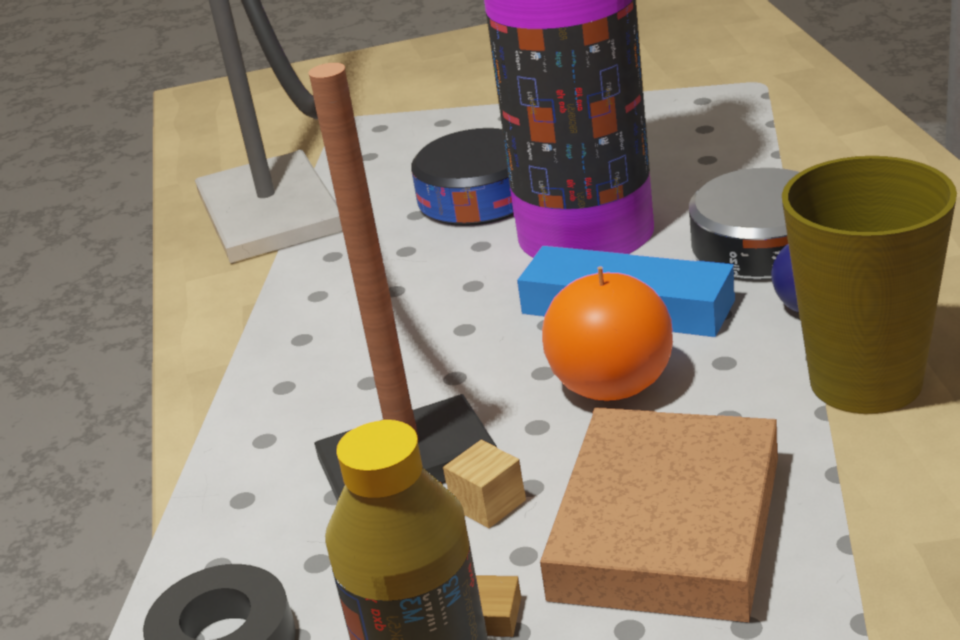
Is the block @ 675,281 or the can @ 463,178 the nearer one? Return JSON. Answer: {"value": "block"}
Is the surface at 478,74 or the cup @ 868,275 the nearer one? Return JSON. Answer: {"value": "cup @ 868,275"}
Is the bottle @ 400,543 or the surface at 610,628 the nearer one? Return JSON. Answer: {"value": "bottle @ 400,543"}
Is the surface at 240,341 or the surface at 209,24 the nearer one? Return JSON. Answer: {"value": "surface at 240,341"}
